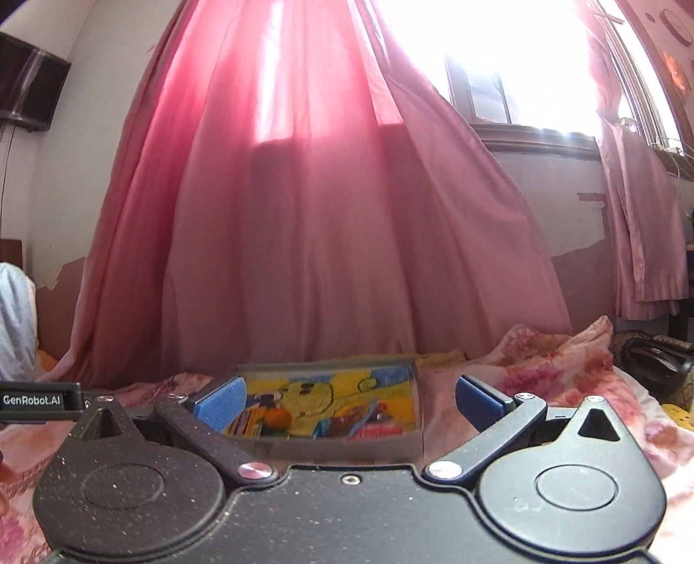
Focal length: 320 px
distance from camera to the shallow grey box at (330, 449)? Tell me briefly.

Depth: 0.327 meters.

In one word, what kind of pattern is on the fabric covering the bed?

Floral

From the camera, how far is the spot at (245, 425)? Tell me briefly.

I'd say 0.406 meters.

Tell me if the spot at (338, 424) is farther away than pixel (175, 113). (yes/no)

no

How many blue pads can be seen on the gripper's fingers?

Two

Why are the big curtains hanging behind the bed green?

The curtains are actually pink, not green.

